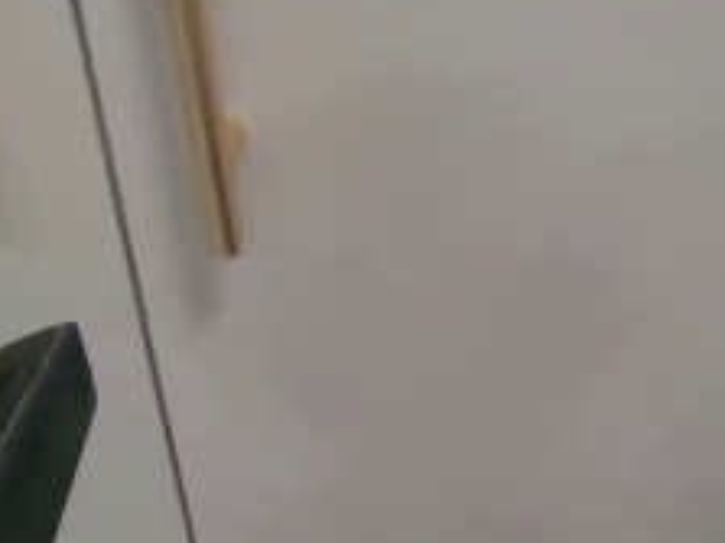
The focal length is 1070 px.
how far away is the point at x=297, y=196 from the camera in this shot
Report lengths in centimetres. approximately 33.0 cm
How far off is the point at x=690, y=248 from whoever took this picture, in centimetres? approximately 32.9 cm
camera to the point at x=310, y=391 distance pls
Report lengths in centimetres. approximately 37.6 cm
How far off is the point at x=648, y=541 from whoever took this picture, in centimetres? approximately 40.9 cm
Straight-line distance, the point at x=632, y=473 to the point at x=310, y=391, in centimetres? approximately 12.5 cm
So how far away from us is the point at x=489, y=287 in this picture, in centimetres? approximately 34.3 cm
Depth order question: does the point at x=577, y=261 come after the point at x=632, y=473 going away from the camera? Write 1 for yes and 0 for no. 0
